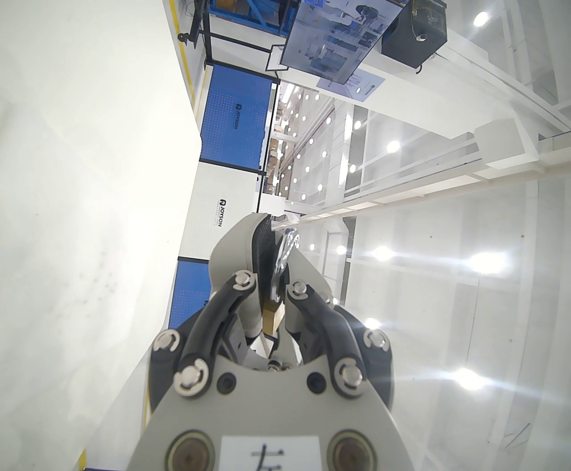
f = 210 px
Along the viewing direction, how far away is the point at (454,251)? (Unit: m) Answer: The estimated depth of the point at (454,251) from the camera is 5.84 metres.
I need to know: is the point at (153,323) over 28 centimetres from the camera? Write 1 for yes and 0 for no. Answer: 1
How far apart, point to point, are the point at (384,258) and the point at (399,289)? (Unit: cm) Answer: In the real scene, the point at (384,258) and the point at (399,289) are separated by 120 centimetres, point to point.
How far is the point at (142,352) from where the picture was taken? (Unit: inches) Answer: The point at (142,352) has a depth from the camera of 19 inches.
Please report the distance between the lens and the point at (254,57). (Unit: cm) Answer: Along the camera's viewing axis, the point at (254,57) is 285 centimetres out.
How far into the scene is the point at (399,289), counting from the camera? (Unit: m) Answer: The estimated depth of the point at (399,289) from the camera is 7.28 metres.
